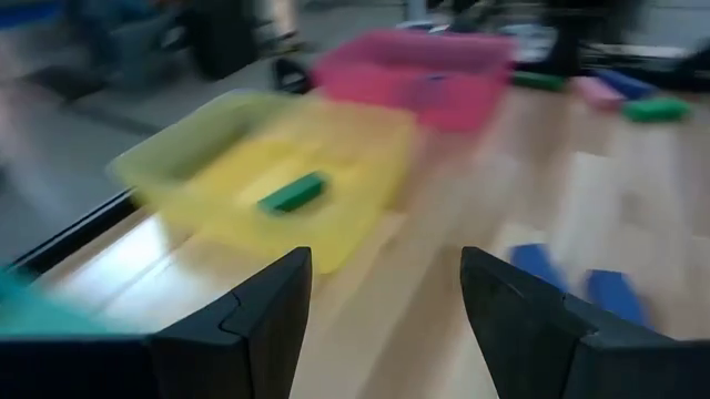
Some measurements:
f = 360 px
Distance of the green block at 300,192 from the lens in cm? Return JSON.
Answer:
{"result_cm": 36.7}
Is the gripper currently to the right of the yellow tray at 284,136, so that it must move left? Return JSON.
Answer:
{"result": true}
I need the approach-axis distance from the fingertips to the yellow tray. I need it in cm. Return JSON.
Answer:
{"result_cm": 37.1}
In gripper-forward terms, how far away is the blue block at 530,261 from the tips in cm? Return JSON.
Answer:
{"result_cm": 14.5}
gripper has to go left to reach the green block at 300,192? Return JSON.
Answer:
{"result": true}
Checking alignment with the blue block at 530,261: does the arm go left or right? Return JSON.
Answer:
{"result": "right"}
